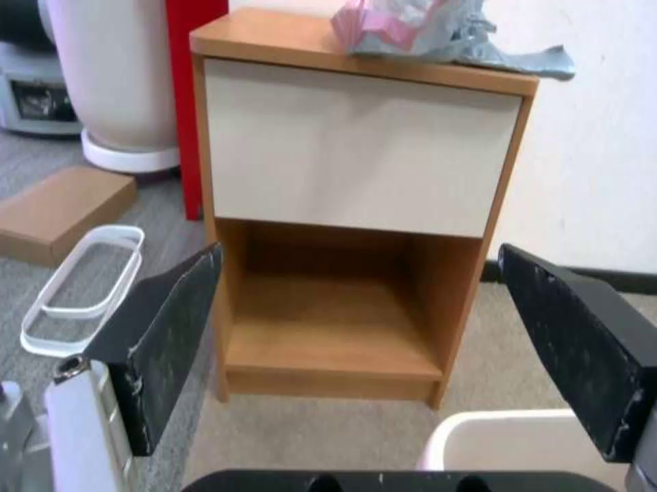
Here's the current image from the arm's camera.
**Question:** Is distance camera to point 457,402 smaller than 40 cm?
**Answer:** Nope.

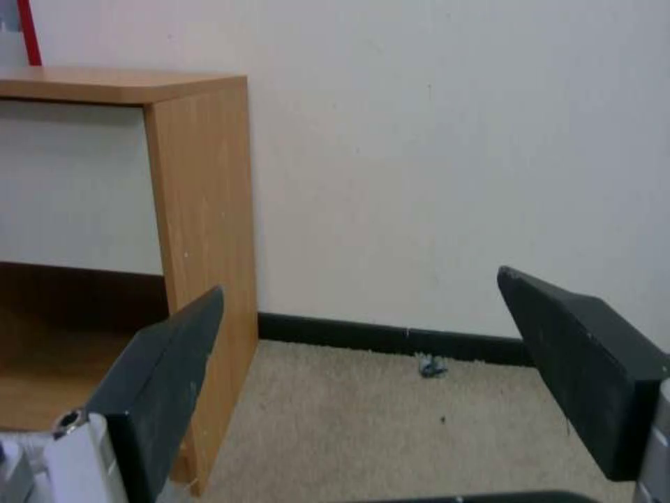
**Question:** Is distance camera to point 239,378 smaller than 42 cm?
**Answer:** Nope.

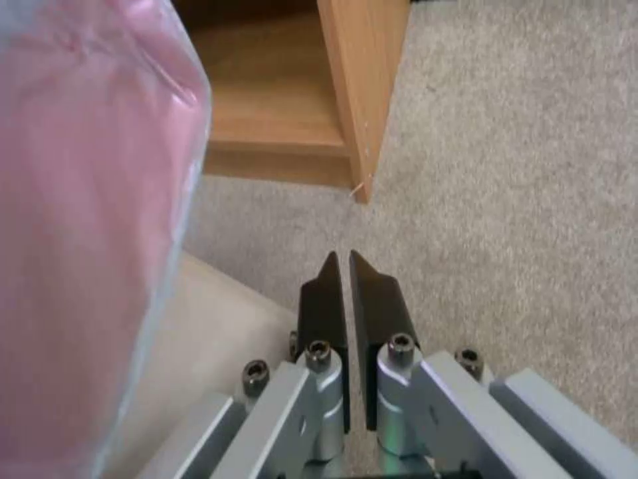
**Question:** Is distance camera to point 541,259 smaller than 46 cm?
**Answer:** Yep.

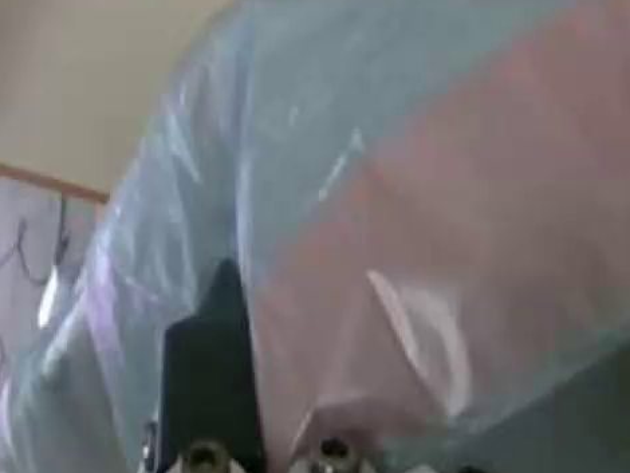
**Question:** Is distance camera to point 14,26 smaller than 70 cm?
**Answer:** Yep.

